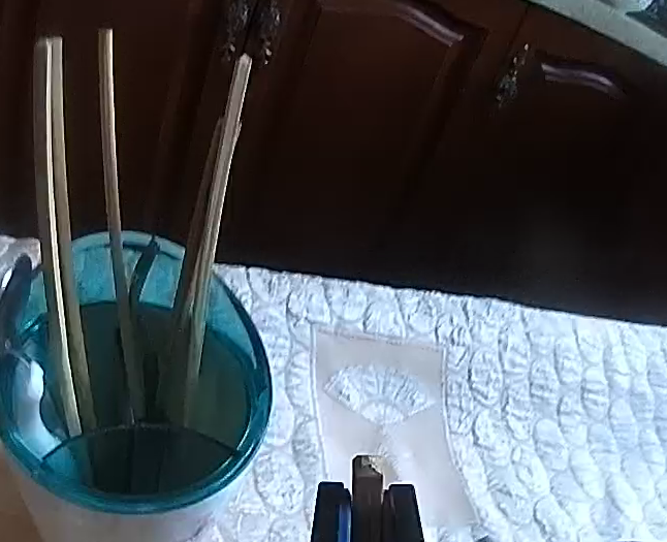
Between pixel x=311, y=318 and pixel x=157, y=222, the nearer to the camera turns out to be pixel x=311, y=318.
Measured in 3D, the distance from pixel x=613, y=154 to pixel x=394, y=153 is 43.3 cm.
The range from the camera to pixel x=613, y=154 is 111.1 cm.
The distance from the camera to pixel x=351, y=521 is 10.2 cm.
